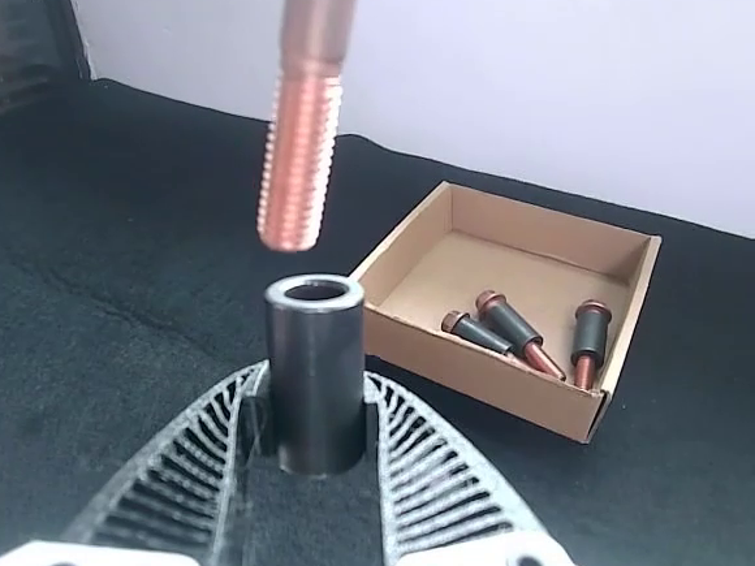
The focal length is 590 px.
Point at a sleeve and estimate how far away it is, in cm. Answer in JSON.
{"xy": [311, 331], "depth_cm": 11.2}
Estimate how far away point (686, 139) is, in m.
0.446
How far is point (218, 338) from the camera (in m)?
0.379
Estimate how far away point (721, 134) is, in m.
0.431
